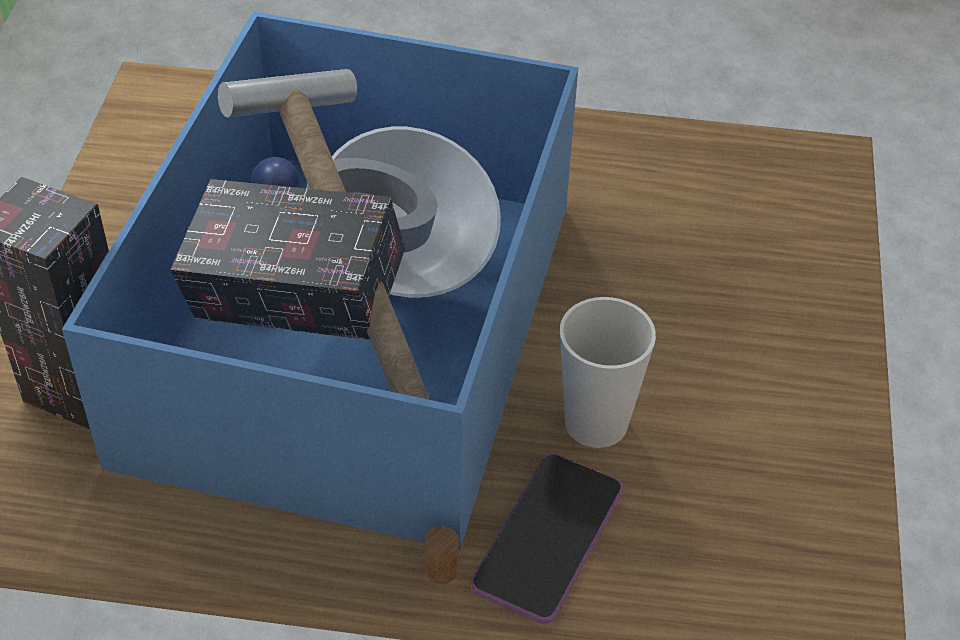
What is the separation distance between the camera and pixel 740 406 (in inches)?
49.42

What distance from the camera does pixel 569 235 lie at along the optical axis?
139.1 centimetres

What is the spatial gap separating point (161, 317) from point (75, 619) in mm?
1072

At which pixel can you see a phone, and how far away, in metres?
[547,538], 1.151 metres

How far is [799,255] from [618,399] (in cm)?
30.9

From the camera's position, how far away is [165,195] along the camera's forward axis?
1200 mm

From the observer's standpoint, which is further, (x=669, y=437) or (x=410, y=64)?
(x=410, y=64)

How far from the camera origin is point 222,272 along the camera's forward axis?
1.101 meters

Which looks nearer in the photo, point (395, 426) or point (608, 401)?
point (395, 426)

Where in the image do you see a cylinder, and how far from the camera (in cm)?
(441, 554), 110.2 cm

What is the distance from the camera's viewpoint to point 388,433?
1065 millimetres

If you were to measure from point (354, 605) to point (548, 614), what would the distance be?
147mm

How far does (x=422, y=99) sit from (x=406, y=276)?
0.601ft

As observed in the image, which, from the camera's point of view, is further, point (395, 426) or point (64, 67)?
point (64, 67)

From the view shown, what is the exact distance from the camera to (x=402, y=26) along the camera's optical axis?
10.387 feet

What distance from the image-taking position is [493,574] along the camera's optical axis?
112.8cm

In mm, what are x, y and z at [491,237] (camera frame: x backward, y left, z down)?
(-1273, -10, -71)

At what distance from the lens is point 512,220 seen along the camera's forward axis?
1.399m

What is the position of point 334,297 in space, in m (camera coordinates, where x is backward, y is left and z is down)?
(-1.087, 0.107, -0.017)
